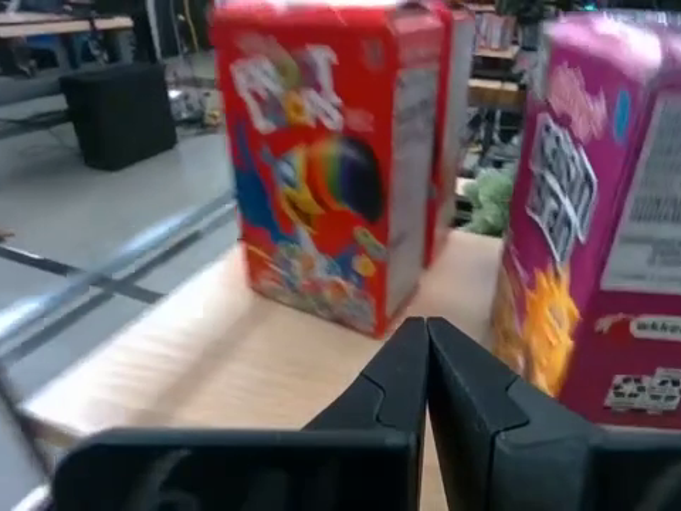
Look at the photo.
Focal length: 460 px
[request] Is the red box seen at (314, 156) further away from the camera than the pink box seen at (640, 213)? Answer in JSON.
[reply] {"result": true}
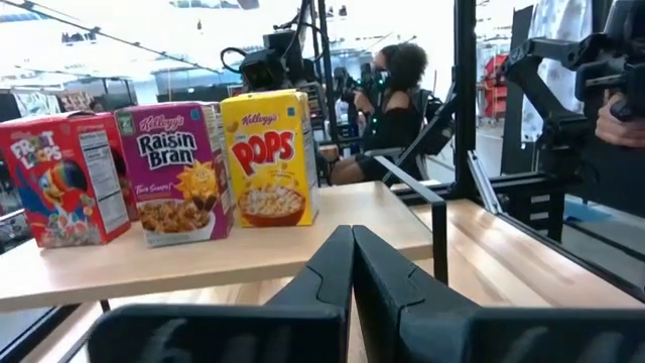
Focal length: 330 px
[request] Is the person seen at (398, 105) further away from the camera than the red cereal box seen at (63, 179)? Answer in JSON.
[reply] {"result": true}
